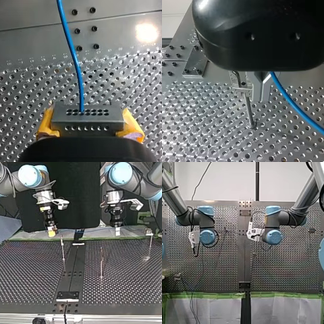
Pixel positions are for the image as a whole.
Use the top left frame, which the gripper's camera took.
What is the distance between the camera and the surface at (125, 57)? A rough figure will do. Reply in plain English. -> Roughly 37 cm.
What is the distance between the camera and the surface at (144, 96)? A rough figure will do. Reply in plain English. -> Roughly 39 cm.
What is the distance between the camera and the surface at (130, 111)? A rough figure will do. Reply in plain English. -> Roughly 39 cm.
What is the distance between the camera and the surface at (11, 61)? A rough figure will do. Reply in plain English. -> Roughly 36 cm.
What is the distance between the camera and the surface at (36, 74)? A rough figure will do. Reply in plain English. -> Roughly 37 cm.
What is the distance between the camera and the surface at (86, 58)? A rough figure will do. Reply in plain English. -> Roughly 37 cm.
depth of the surface at (36, 41)
A rough figure will do. Reply in plain English. -> I'd say 36 cm.
Can you measure the surface at (36, 74) to the surface at (11, 61)? A rough figure will do. Reply in plain English. -> Close to 5 cm.
